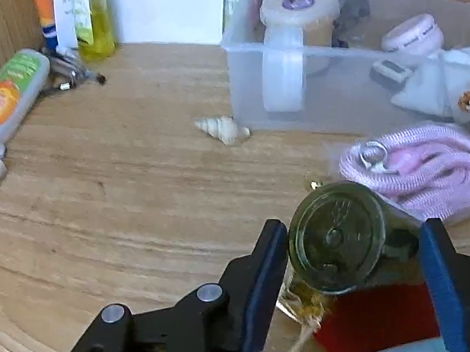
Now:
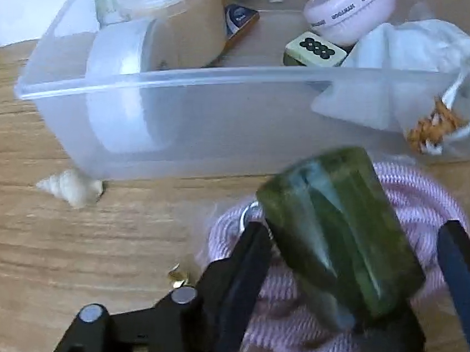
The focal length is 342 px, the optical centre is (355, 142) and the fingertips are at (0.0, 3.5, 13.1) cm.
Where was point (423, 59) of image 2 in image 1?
[464, 67]
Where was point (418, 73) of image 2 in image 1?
[461, 65]
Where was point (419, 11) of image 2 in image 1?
[460, 46]
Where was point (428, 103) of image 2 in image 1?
[468, 84]
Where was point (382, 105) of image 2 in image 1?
[438, 92]
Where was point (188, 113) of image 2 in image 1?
[313, 93]
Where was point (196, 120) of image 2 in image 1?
[318, 97]
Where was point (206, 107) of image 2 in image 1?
[325, 91]
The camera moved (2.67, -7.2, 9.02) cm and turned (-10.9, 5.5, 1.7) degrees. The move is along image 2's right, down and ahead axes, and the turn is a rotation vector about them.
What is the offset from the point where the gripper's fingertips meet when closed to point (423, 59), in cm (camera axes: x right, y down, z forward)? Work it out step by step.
Match in image 1: (464, 67)
Lens distortion: small
With the camera's turn undone = (464, 67) rotated by (10.9, -5.5, -1.7) degrees = (431, -5)
Parallax in y = -5 - 59 = -64 px
Pixels from centre = -5 - 142 = -147 px
Depth = (focal length · move down - pixels from centre · move ahead) / parallax = (342 · (-7.2) - (-147) · 9.02) / (-64) = (-2462.4 - (-1325.94)) / (-64) = -1136.46 / (-64) = 17.8 cm
Right of the camera ≈ 3.6 cm
Down from the camera ≈ -4.5 cm
Offset = (right, down, depth) - fingertips = (3.6, -4.5, 17.8) - (0.0, 3.5, 13.1) = (3.6, -8.0, 4.7) cm
Between the fingers? no
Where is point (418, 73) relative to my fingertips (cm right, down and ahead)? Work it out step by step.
Match in image 1: (461, 65)
Lens distortion: small
With the camera's turn undone = (461, 65) rotated by (10.9, -5.5, -1.7) degrees = (428, -7)
Parallax in y = -7 - 73 = -80 px
Pixels from centre = -7 - 142 = -149 px
Depth = (focal length · move down - pixels from centre · move ahead) / parallax = (342 · (-7.2) - (-149) · 9.02) / (-80) = (-2462.4 - (-1343.98)) / (-80) = -1118.42 / (-80) = 14.0 cm
Right of the camera = (x - centre x) · depth / focal length = (418 - 355) · 14.0 / 342 = 2.6 cm
Down from the camera = (y - centre y) · depth / focal length = (73 - 142) · 14.0 / 342 = -2.8 cm
Offset = (right, down, depth) - fingertips = (2.6, -2.8, 14.0) - (0.0, 3.5, 13.1) = (2.6, -6.3, 0.9) cm
Between the fingers? no
